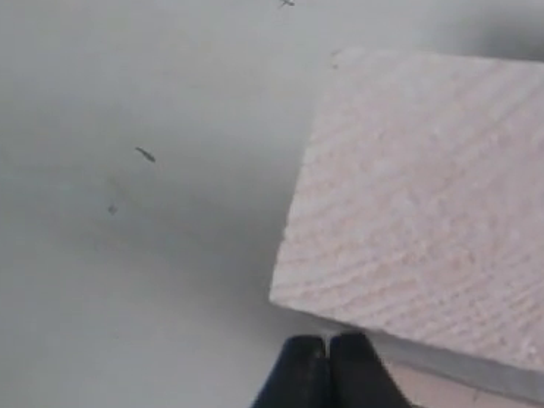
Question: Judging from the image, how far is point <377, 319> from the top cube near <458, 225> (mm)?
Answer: The 3D distance between point <377, 319> and the top cube near <458, 225> comes to 19 millimetres.

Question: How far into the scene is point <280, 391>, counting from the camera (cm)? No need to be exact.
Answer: In camera coordinates, point <280, 391> has a depth of 10 centimetres.

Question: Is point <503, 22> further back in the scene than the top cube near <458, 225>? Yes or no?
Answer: Yes

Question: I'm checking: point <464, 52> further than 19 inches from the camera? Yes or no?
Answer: No

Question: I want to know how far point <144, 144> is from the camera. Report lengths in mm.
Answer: Point <144, 144> appears at a camera distance of 378 millimetres.

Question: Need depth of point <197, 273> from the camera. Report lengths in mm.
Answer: The estimated depth of point <197, 273> from the camera is 343 millimetres.

